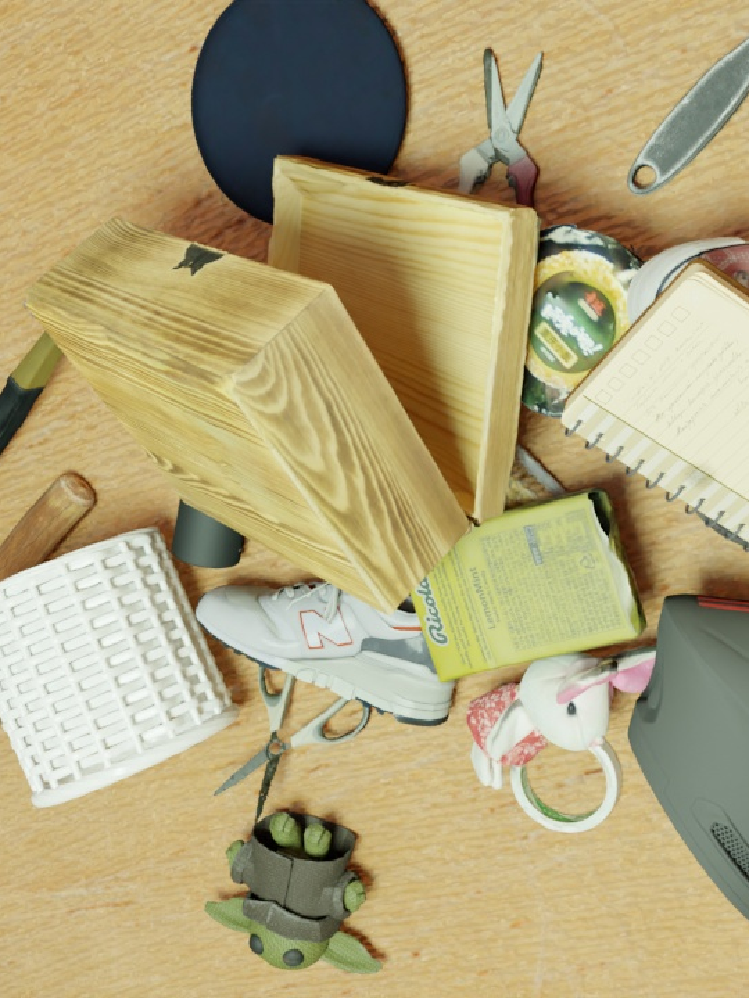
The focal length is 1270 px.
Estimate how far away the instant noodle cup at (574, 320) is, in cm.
94.7
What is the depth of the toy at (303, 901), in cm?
115.9
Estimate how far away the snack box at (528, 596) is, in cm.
98.0
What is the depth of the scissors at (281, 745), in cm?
114.4
